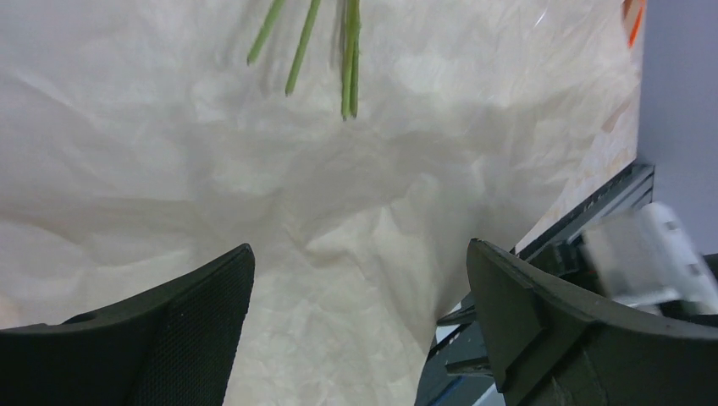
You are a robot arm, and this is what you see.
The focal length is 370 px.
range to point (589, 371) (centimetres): 7.0
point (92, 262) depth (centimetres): 20.1
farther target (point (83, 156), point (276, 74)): point (276, 74)
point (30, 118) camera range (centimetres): 17.4
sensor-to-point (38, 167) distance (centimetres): 17.9
